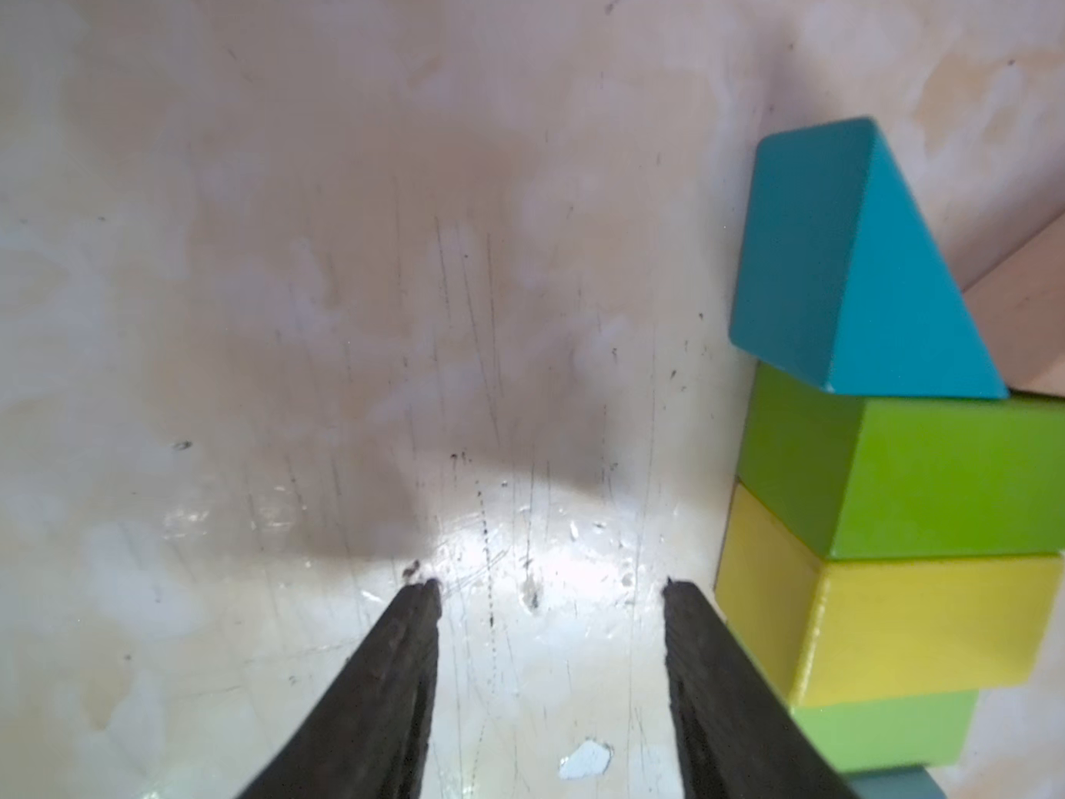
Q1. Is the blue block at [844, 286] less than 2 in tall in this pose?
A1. yes

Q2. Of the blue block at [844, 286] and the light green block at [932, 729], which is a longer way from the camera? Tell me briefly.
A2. The light green block, I'd say.

